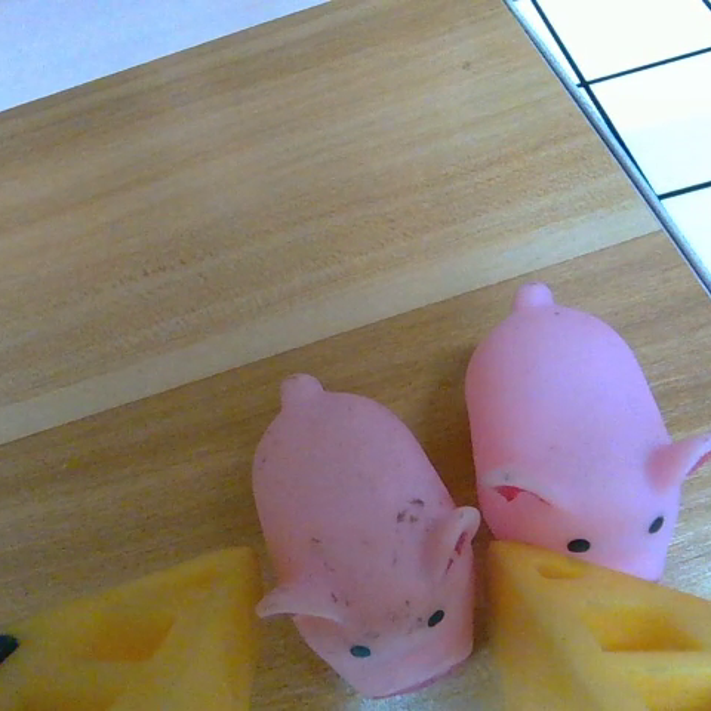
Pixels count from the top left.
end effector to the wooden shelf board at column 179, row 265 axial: 7.2 cm
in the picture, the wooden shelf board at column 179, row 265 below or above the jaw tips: above
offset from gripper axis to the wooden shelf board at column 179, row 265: left by 4.6 cm and up by 2.9 cm
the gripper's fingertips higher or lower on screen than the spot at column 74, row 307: lower
